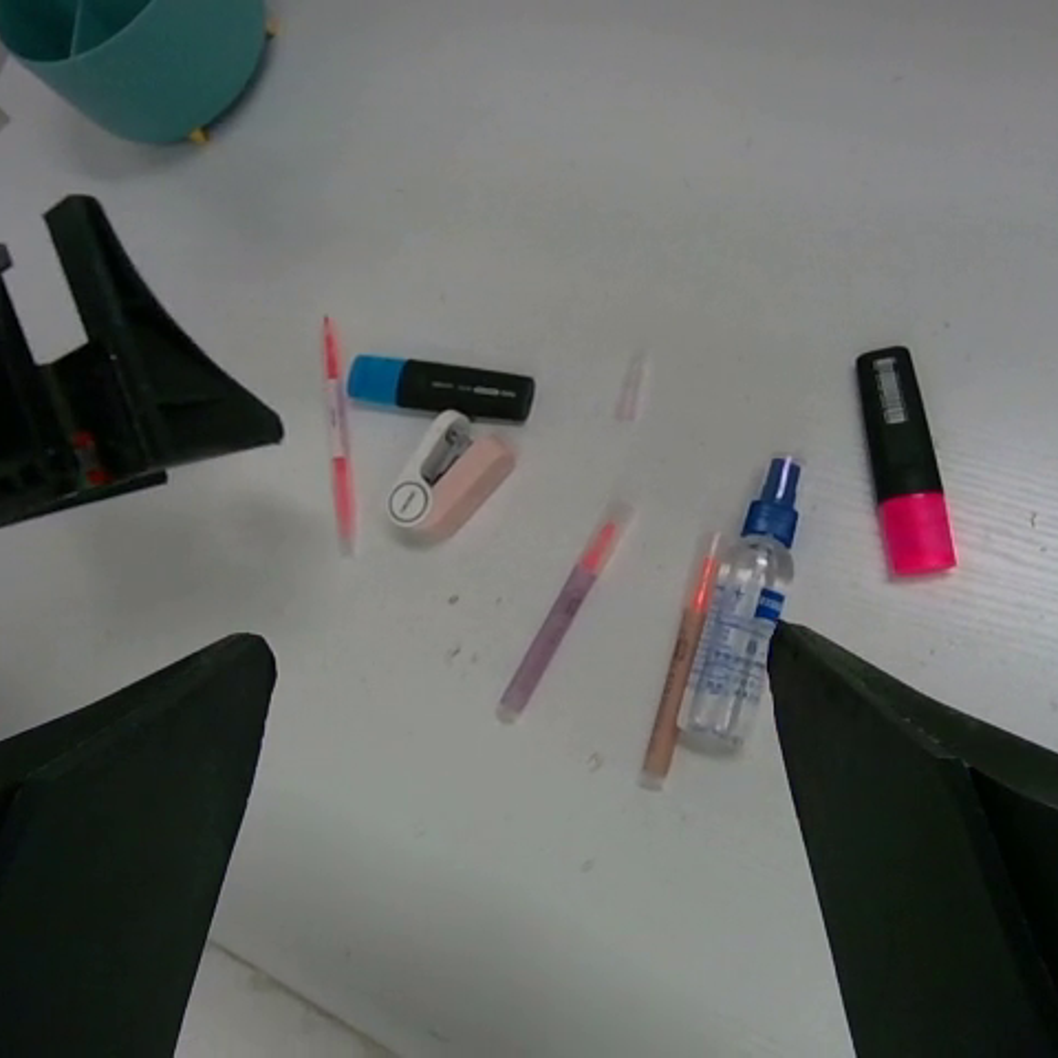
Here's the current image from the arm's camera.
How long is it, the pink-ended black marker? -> Approximately 0.10 m
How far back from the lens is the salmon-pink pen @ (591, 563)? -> Approximately 0.43 m
